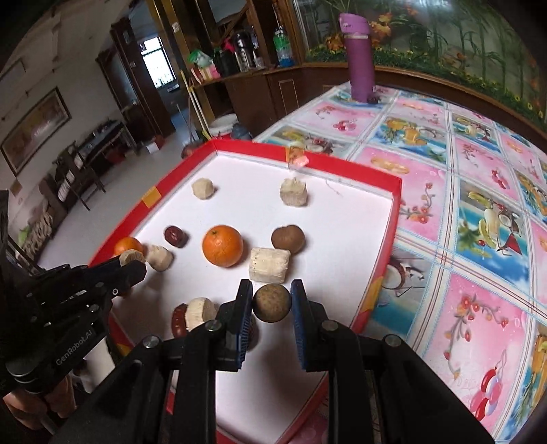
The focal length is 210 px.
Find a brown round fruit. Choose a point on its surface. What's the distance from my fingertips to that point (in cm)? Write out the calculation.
Where the fingertips would meet: at (272, 288), depth ≈ 12.9 cm
Brown round fruit: at (272, 303), depth ≈ 11.5 cm
Ahead = object depth − fingertip depth = 11.5 − 12.9 = -1.4 cm
Right of the fingertips ≈ 0.0 cm
Down from the fingertips ≈ 0.5 cm
Straight-line distance = √(ahead² + right² + down²) = √((-1.4)² + 0.0² + 0.5²) = 1.5 cm
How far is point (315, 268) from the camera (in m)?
0.16
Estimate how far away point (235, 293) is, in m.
0.16
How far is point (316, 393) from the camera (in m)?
0.09
